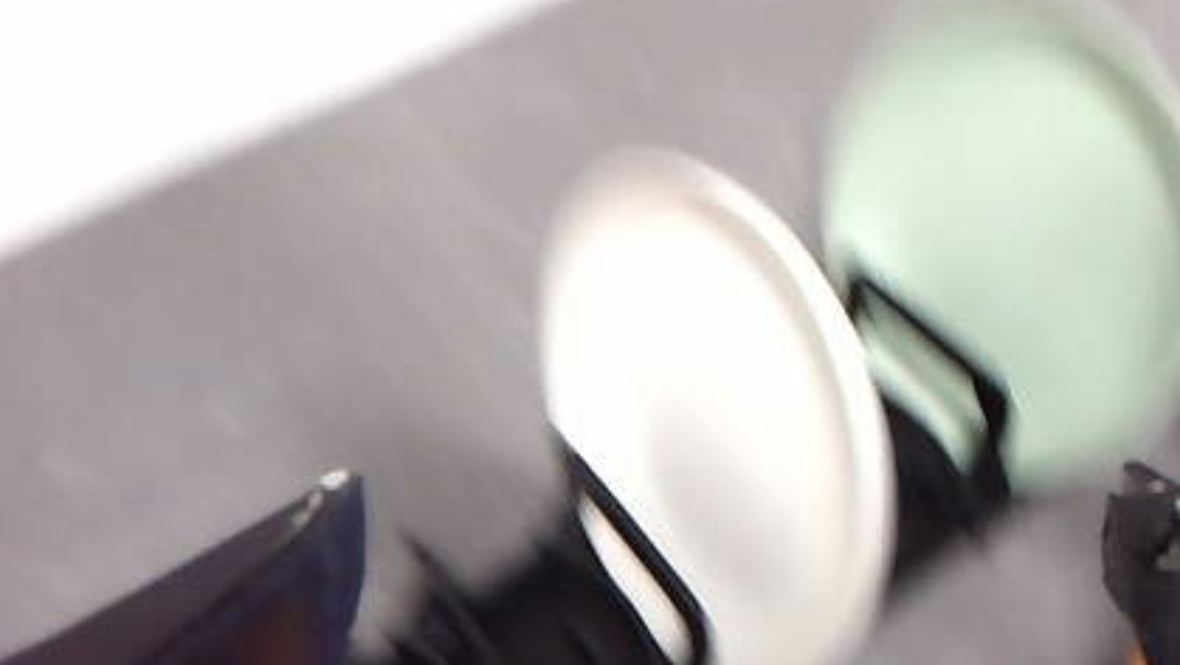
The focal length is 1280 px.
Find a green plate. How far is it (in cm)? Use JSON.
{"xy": [1015, 181], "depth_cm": 58.2}
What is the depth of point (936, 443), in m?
0.58
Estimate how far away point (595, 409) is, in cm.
55.4
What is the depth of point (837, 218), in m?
0.61
